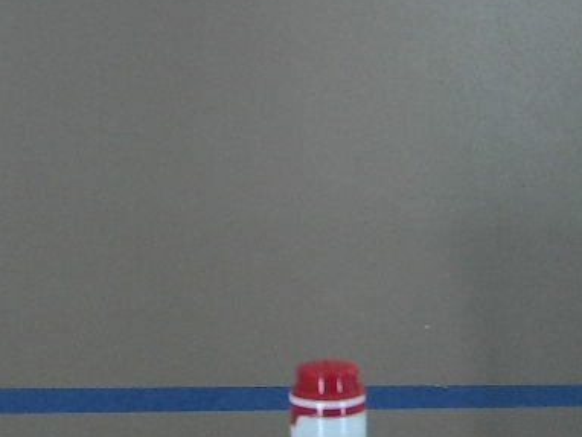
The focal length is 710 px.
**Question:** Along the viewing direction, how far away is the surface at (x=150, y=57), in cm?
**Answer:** approximately 35.6 cm

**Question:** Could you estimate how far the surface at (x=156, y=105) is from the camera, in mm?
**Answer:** approximately 349 mm

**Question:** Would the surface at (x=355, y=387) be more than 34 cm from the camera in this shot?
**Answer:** no

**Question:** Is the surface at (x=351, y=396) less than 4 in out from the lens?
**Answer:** no

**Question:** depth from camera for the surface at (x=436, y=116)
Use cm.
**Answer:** approximately 37.6 cm

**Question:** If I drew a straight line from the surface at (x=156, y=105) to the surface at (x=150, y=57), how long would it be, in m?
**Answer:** approximately 0.028 m

